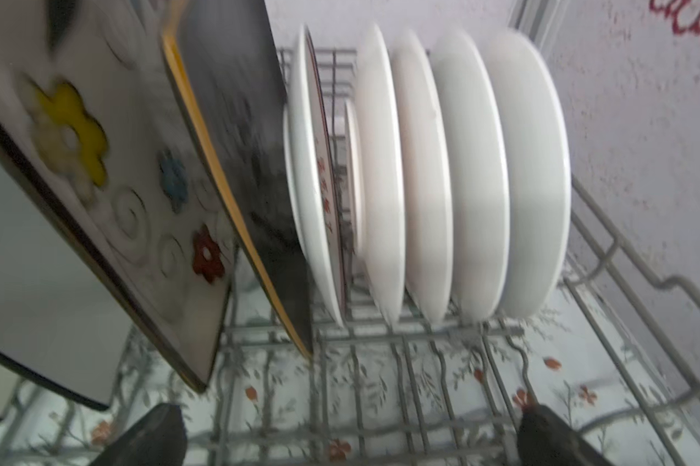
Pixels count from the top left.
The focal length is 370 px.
<question>I'm curious, is the cream plate at pixel [479, 187] narrower than 10 millimetres?
a: No
b: Yes</question>
<answer>a: No</answer>
<question>Determine whether the cream plate at pixel [479, 187] must move left or right to become horizontally centred in the image.
a: right
b: left</question>
<answer>b: left</answer>
